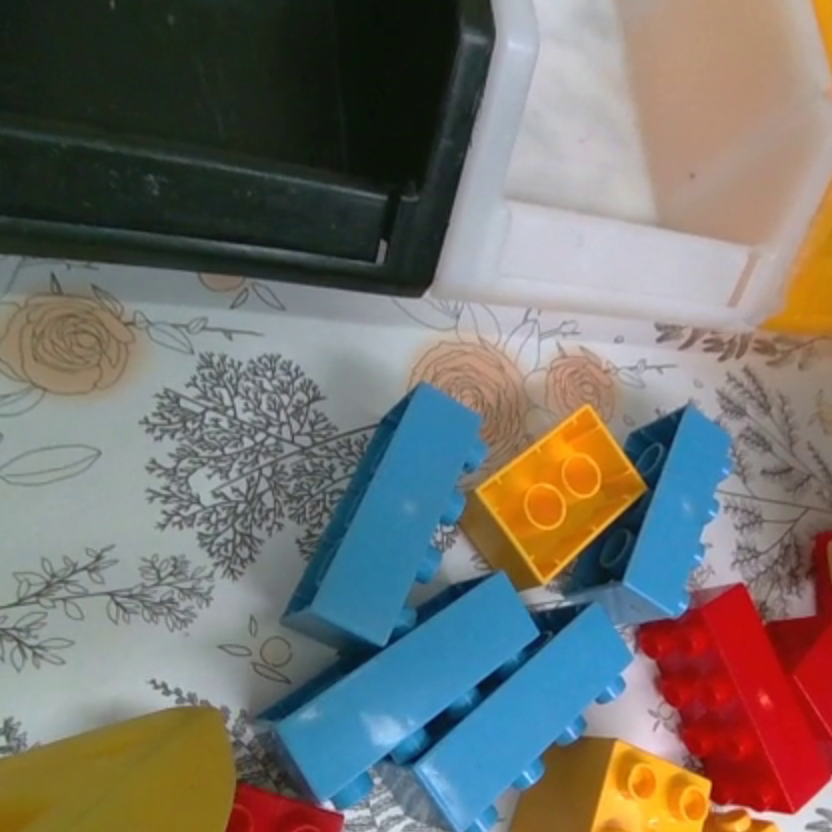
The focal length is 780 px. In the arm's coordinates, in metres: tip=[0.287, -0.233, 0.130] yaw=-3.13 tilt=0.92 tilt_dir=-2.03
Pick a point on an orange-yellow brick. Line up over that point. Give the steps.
Orange-yellow brick: at (571, 483)
Spot straight below the gripper: (343, 736)
Error right in the image ≈ 0.064 m
Error up in the image ≈ 0.067 m
Image right, in the arm's axes = (cos(yaw), sin(yaw)) = (cos(-3.13), sin(-3.13)) = (-1.000, -0.012)
Image up, in the arm's axes = (-sin(yaw), cos(yaw)) = (0.012, -1.000)
Move = error right × image right + error up × image up = 0.064 × (-1.000, -0.012) + 0.067 × (0.012, -1.000) = (-0.063, -0.068) m
New position = tip + move = (0.287, -0.233) + (-0.063, -0.068) = (0.224, -0.301) m
Length of the move = √((-0.063)² + (-0.068)²) = 0.093 m
Already lined up (within 0.02 m)? 0.093 ≥ 0.02, so no
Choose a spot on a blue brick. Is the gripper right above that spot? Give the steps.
Blue brick: at (375, 551)
Spot straight below the gripper: (343, 736)
Error right in the image ≈ 0.004 m
Error up in the image ≈ 0.040 m
Image right, in the arm's axes = (cos(yaw), sin(yaw)) = (cos(-3.13), sin(-3.13)) = (-1.000, -0.012)
Image up, in the arm's axes = (-sin(yaw), cos(yaw)) = (0.012, -1.000)
Move = error right × image right + error up × image up = 0.004 × (-1.000, -0.012) + 0.040 × (0.012, -1.000) = (-0.004, -0.040) m
New position = tip + move = (0.287, -0.233) + (-0.004, -0.040) = (0.283, -0.273) m
Length of the move = √((-0.004)² + (-0.040)²) = 0.040 m
Lined up (within 0.02 m)? 0.040 ≥ 0.02, so no
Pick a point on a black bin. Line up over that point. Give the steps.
Black bin: at (255, 123)
Spot straight below the gripper: (343, 736)
Error right in the image ≈ -0.031 m
Error up in the image ≈ 0.167 m
Image right, in the arm's axes = (cos(yaw), sin(yaw)) = (cos(-3.13), sin(-3.13)) = (-1.000, -0.012)
Image up, in the arm's axes = (-sin(yaw), cos(yaw)) = (0.012, -1.000)
Move = error right × image right + error up × image up = -0.031 × (-1.000, -0.012) + 0.167 × (0.012, -1.000) = (0.033, -0.167) m
New position = tip + move = (0.287, -0.233) + (0.033, -0.167) = (0.320, -0.400) m
Length of the move = √(0.033² + (-0.167)²) = 0.170 m
Already lined up (within 0.02 m)? 0.170 ≥ 0.02, so no
